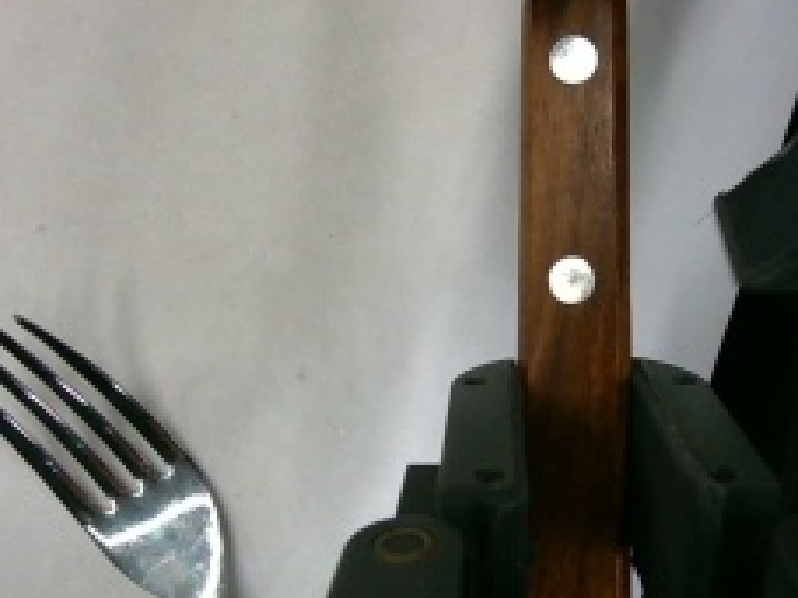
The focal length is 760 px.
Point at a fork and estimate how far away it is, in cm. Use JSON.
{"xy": [148, 519], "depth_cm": 15.2}
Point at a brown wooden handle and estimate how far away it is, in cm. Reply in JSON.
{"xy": [575, 117], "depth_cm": 8.1}
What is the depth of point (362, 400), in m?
0.161
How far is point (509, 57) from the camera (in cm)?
16.4
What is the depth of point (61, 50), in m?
0.145
